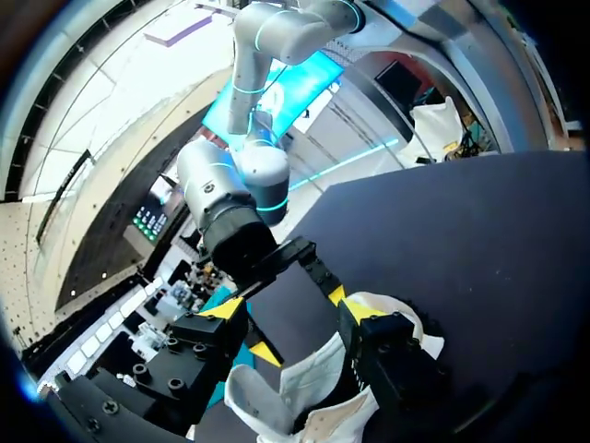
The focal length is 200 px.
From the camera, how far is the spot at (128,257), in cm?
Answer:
532.1 cm or so.
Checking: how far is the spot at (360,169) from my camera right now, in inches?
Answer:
133.2 in or so.
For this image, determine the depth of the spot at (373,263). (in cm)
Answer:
Roughly 34.2 cm from the viewpoint.
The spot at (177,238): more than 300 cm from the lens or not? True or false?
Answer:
True.
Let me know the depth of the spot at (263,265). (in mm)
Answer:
The camera is 222 mm from the spot at (263,265).
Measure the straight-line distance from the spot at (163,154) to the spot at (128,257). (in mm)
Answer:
They're about 4029 mm apart.
